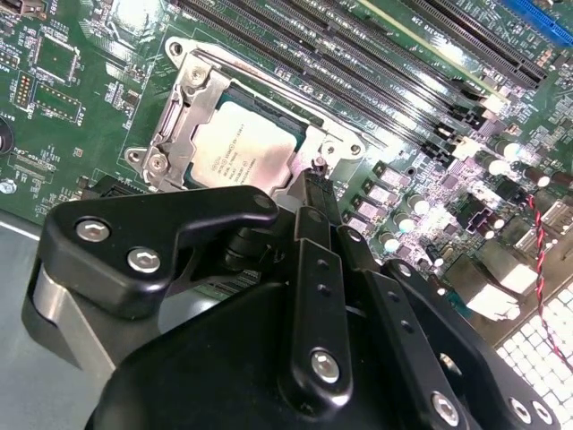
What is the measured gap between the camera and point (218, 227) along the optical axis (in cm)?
10.1

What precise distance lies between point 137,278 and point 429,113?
149mm

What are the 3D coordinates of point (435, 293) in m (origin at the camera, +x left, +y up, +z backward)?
(-0.049, -0.027, -0.116)

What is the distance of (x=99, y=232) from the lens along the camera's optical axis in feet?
0.243

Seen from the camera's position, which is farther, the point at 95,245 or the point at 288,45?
the point at 288,45

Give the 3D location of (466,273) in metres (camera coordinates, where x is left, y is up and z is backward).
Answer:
(-0.100, -0.034, -0.196)

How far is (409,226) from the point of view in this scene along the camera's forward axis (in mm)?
186

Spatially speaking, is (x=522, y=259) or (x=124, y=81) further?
(x=522, y=259)

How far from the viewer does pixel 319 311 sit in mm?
77

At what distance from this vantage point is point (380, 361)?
0.080 meters

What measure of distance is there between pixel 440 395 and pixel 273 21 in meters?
0.144

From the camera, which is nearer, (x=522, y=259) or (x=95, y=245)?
(x=95, y=245)

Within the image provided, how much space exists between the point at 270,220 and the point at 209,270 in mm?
25

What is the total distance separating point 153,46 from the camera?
15.3 centimetres

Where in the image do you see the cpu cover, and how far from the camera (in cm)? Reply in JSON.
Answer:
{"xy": [191, 108], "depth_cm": 15.8}

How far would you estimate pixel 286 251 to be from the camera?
109 millimetres

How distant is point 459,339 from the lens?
3.88 inches

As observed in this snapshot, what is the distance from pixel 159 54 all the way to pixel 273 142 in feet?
0.206
